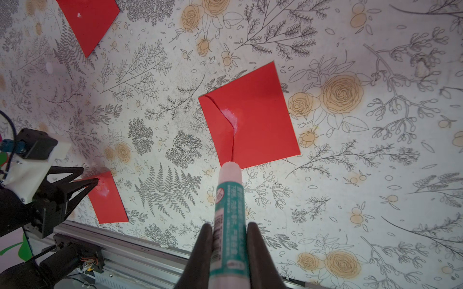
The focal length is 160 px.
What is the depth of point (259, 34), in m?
0.182
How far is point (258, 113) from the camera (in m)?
0.199
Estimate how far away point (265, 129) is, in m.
0.199
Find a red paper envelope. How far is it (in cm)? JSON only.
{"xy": [246, 115], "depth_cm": 20.4}
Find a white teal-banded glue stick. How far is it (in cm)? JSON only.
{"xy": [229, 275], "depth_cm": 6.3}
